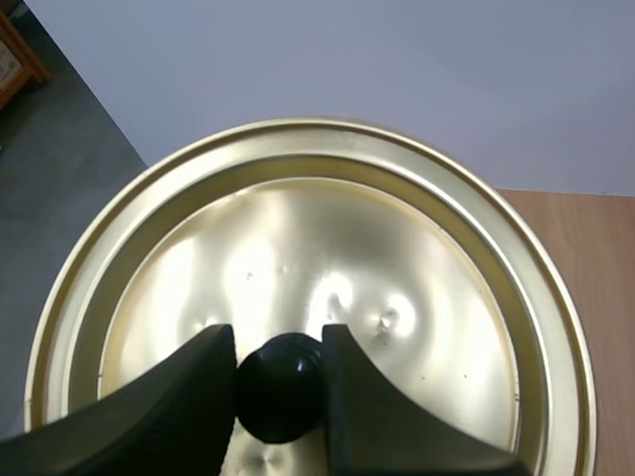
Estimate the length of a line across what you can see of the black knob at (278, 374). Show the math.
Actual size ≈ 2.6 cm
Edges: (278, 336), (278, 443)
Apparent size = 443 − 336 = 107 px
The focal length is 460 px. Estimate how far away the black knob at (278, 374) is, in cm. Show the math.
Distance from the camera = focal length × actual size / apparent size = 460 × 2.6 / 107 = 11.2 cm
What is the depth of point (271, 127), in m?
0.15
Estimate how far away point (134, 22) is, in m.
0.46
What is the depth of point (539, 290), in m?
0.13
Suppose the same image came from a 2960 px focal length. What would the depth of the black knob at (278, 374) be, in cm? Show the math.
Distance from the camera = focal length × actual size / apparent size = 2960 × 2.6 / 107 = 71.9 cm
